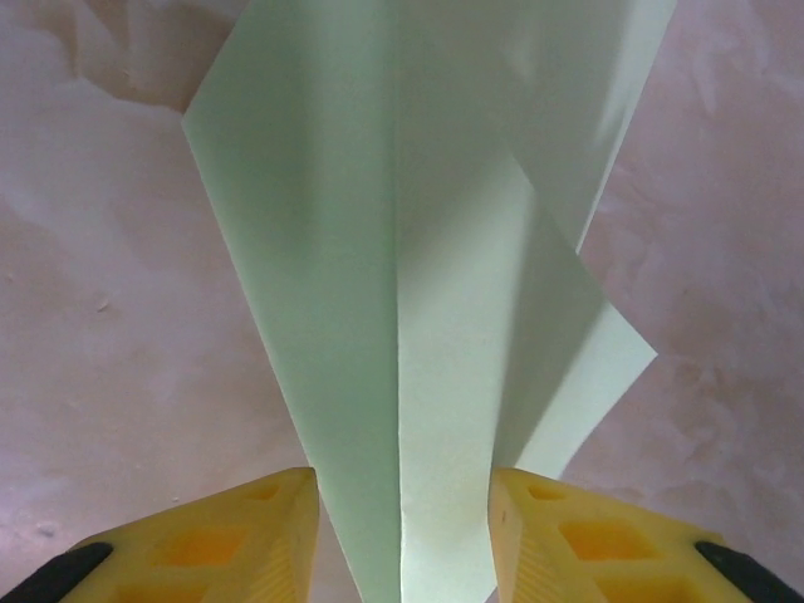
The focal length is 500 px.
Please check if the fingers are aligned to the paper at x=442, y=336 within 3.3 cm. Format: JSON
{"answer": true}

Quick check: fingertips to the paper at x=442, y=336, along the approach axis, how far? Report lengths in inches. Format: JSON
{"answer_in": 1.2}

